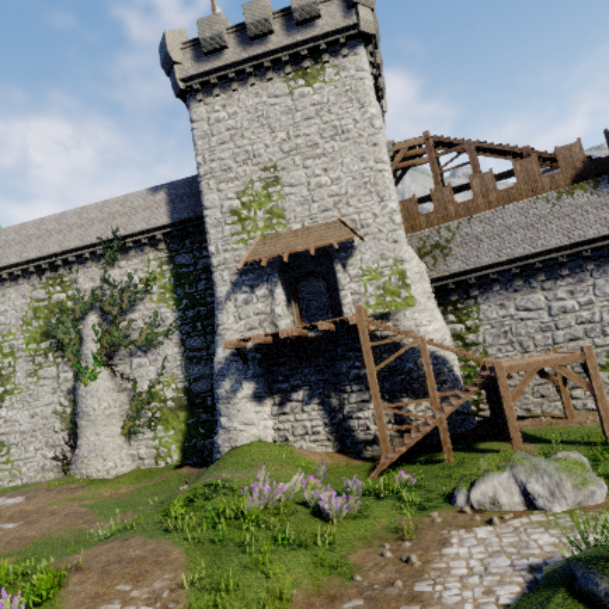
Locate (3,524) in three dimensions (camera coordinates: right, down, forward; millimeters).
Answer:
(-12593, 9187, 19458)

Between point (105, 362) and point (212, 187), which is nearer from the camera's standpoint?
point (212, 187)

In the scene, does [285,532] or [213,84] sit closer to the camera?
[285,532]

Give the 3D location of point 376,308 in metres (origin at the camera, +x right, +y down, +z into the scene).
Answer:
(3.41, 0.13, 20.83)

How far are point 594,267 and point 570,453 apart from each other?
36.1ft

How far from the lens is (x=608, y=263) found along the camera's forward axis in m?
19.2

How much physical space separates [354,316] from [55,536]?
1356 cm

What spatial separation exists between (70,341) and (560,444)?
26368mm

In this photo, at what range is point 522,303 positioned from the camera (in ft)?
68.2

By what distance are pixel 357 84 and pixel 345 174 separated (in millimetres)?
4664

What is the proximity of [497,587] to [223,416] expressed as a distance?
15558 millimetres

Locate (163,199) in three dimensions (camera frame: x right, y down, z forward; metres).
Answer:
(-8.35, -6.28, 27.11)

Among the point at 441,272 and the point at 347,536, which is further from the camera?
the point at 441,272

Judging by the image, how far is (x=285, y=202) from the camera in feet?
73.9

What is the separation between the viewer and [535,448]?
15750 mm

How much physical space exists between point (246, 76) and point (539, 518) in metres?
23.4

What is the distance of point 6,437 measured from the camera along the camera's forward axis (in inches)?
1122

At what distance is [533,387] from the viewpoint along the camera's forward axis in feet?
66.8

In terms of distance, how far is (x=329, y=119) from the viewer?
883 inches

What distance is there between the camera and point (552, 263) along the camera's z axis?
20271 millimetres

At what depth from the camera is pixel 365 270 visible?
21152mm

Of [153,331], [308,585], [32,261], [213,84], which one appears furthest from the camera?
[32,261]

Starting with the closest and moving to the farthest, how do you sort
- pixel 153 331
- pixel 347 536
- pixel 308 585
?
pixel 308 585 < pixel 347 536 < pixel 153 331
